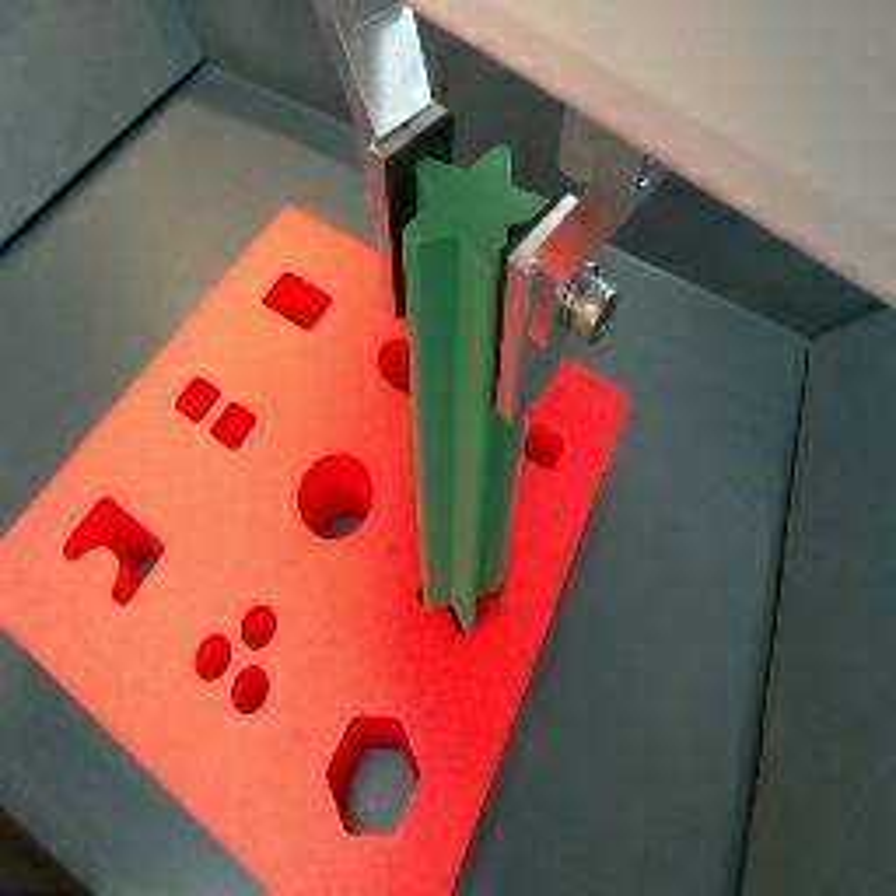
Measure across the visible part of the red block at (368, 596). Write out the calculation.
Physical span ≈ 22.5 cm
Edge pixels: (87, 437), (523, 684)
Span in pixels = sqrt((523 - 87)^2 + (684 - 437)^2) = 501 px
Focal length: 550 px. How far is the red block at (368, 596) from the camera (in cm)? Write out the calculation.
Distance = focal length * physical span / span in pixels = 550 * 22.5 / 501 = 24.7 cm
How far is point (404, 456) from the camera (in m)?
0.267
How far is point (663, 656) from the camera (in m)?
0.281
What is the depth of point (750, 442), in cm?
33.8
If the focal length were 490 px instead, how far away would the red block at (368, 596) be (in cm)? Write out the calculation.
Distance = focal length * physical span / span in pixels = 490 * 22.5 / 501 = 22.0 cm
